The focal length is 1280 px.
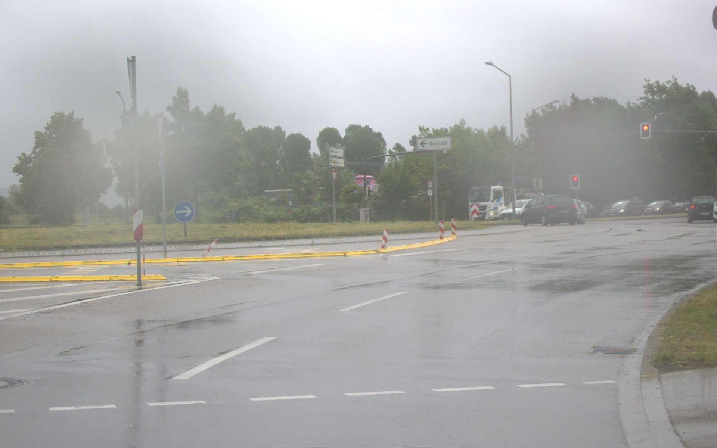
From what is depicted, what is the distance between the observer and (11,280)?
71.5 ft

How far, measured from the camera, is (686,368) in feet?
35.5

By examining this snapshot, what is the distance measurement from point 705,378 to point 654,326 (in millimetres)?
3807

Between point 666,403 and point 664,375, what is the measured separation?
1.12 metres

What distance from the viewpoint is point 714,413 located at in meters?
8.90

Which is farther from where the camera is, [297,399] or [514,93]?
[514,93]

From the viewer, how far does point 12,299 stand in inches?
712

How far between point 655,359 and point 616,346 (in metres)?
1.29

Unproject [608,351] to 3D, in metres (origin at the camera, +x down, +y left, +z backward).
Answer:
(1.28, -2.47, -12.52)

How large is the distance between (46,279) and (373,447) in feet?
49.2

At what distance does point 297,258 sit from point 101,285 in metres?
7.85

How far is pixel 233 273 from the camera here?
75.8ft

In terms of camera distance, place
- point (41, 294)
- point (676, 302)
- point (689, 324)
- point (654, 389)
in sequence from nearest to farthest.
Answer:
1. point (654, 389)
2. point (689, 324)
3. point (676, 302)
4. point (41, 294)

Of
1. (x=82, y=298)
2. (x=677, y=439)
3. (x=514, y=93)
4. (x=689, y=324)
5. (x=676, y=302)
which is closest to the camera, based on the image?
(x=677, y=439)

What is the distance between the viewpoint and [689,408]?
353 inches

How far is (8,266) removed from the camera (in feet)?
85.8

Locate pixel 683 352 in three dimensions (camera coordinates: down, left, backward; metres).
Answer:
(1.18, -2.93, -11.46)

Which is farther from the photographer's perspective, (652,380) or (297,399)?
(652,380)

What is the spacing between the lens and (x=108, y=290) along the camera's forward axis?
19.8 metres

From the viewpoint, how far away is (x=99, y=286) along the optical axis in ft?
68.1

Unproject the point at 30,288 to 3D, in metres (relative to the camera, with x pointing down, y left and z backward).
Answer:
(1.08, 5.16, -20.27)

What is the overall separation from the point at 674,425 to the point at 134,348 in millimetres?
13538

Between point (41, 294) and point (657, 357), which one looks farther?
point (41, 294)
